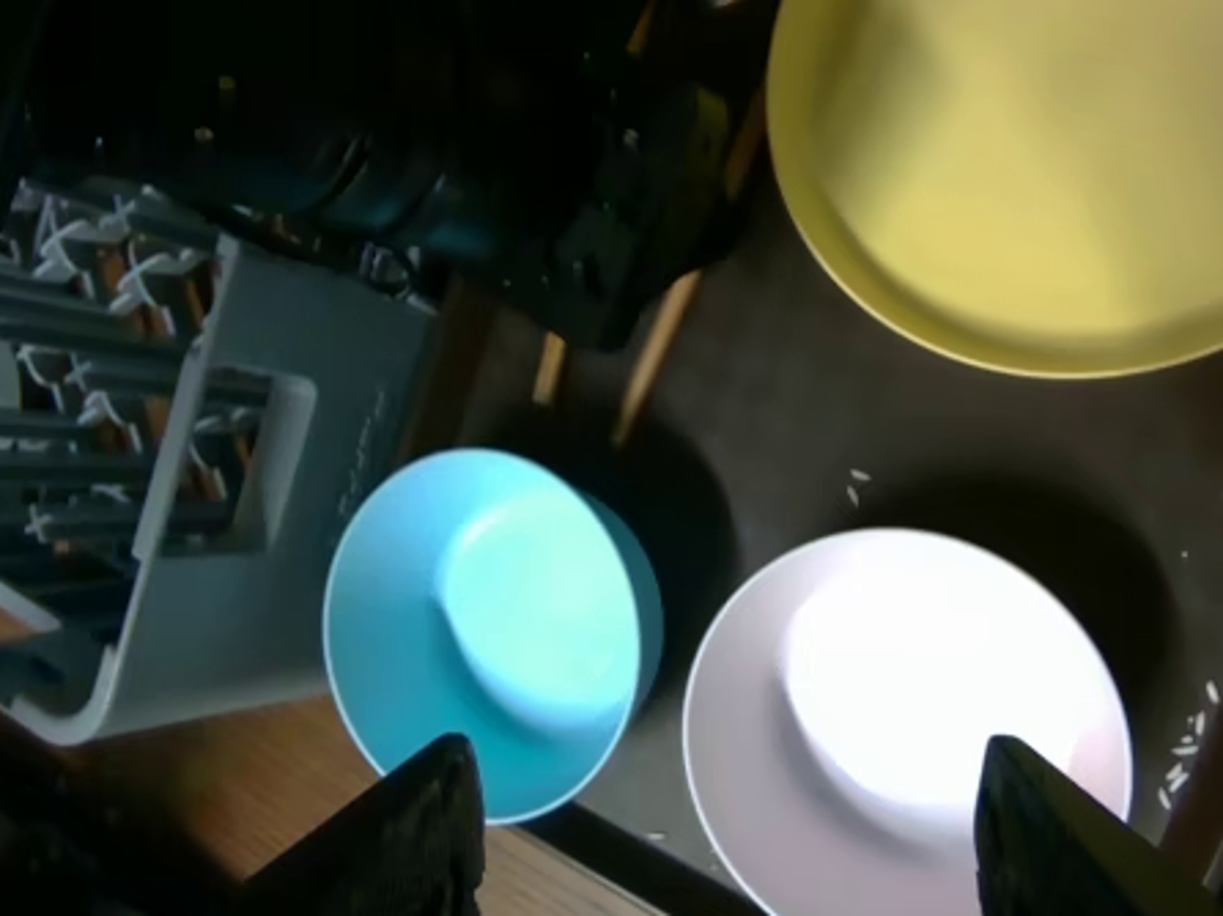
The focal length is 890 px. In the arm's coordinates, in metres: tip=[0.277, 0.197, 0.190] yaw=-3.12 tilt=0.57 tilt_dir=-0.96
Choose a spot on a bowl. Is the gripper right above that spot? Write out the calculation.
Bowl: pixel (895, 651)
Where the gripper would land: (929, 623)
Offset right in the image ≈ -0.010 m
Offset up in the image ≈ -0.010 m
Image right, in the arm's axes = (cos(yaw), sin(yaw)) = (cos(-3.12), sin(-3.12)) = (-1.000, -0.022)
Image up, in the arm's axes = (-sin(yaw), cos(yaw)) = (0.022, -1.000)
Move = offset right * image right + offset up * image up = -0.010 * (-1.000, -0.022) + (-0.010) * (0.022, -1.000) = (0.010, 0.010) m
Goal = tip + move = (0.277, 0.197) + (0.010, 0.010) = (0.287, 0.207) m
Distance to move = sqrt(0.010^2 + 0.010^2) = 0.014 m
Lined up (within 0.02 m)? 0.014 < 0.02, so yes
